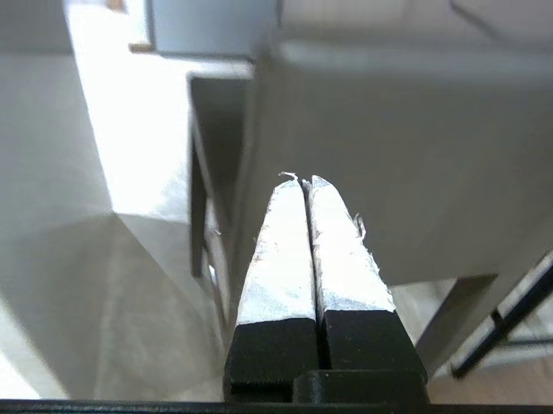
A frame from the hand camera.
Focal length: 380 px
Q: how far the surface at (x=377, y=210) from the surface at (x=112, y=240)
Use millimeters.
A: approx 943 mm
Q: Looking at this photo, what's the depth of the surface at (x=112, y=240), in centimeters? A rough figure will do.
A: The surface at (x=112, y=240) sits about 106 cm away.
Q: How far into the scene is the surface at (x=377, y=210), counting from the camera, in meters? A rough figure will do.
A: 0.30 m from the camera.
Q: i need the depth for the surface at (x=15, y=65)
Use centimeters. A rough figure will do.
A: It's 47 cm away.
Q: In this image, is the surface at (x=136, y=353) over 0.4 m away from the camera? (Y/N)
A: Y
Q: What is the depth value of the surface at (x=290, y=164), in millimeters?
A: Its depth is about 245 mm.
